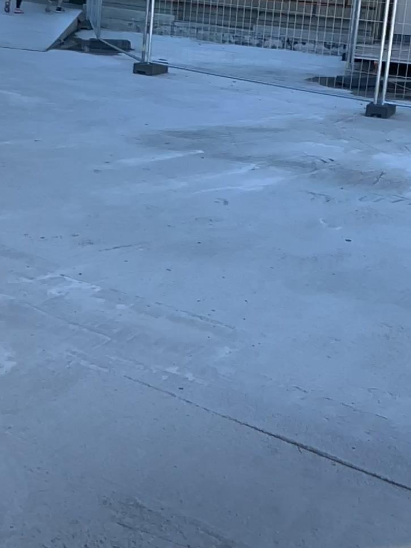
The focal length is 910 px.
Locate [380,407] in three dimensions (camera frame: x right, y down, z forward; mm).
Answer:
(579, 438, 3045)

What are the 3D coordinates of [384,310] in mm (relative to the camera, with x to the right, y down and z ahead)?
(775, 156, 3938)

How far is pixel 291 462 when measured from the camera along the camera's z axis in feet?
8.75

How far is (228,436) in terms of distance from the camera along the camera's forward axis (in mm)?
2776

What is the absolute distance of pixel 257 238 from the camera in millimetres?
4788

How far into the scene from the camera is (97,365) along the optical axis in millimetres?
3183

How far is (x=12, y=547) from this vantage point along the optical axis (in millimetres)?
2229

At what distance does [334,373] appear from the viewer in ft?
10.7

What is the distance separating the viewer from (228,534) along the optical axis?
233cm

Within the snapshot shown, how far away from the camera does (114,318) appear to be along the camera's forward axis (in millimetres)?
3610

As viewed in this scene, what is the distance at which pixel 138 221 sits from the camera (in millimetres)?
4917
